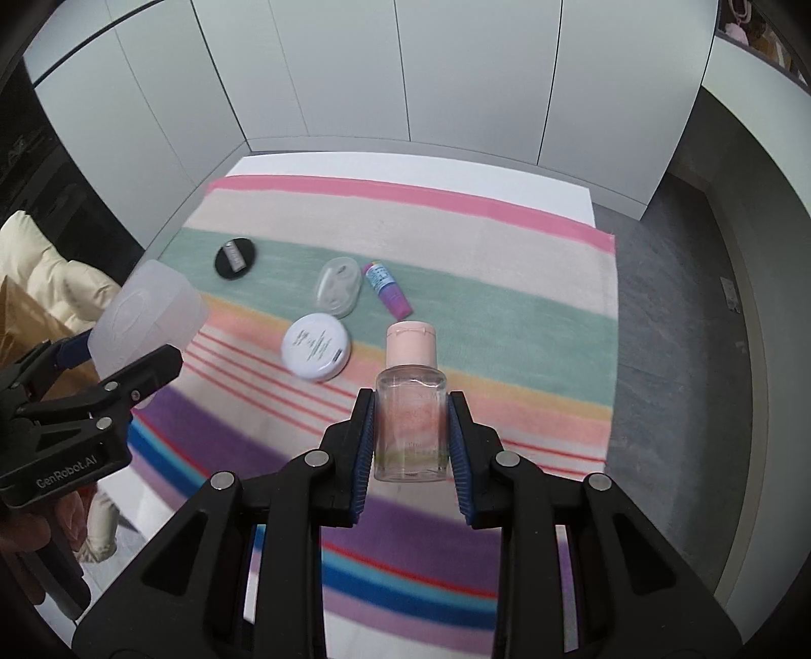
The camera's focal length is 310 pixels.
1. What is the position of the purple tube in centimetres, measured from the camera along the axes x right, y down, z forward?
(-2.1, -3.2, 26.0)
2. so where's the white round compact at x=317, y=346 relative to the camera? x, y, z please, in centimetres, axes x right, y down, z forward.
(-7.1, 2.2, 23.8)
